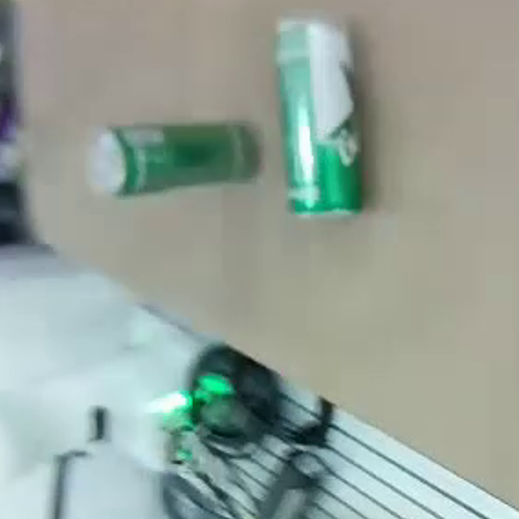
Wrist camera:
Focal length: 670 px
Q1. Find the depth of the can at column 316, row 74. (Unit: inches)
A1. That's 15.7 in.

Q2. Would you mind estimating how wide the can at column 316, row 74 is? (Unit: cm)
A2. Something like 4.7 cm.

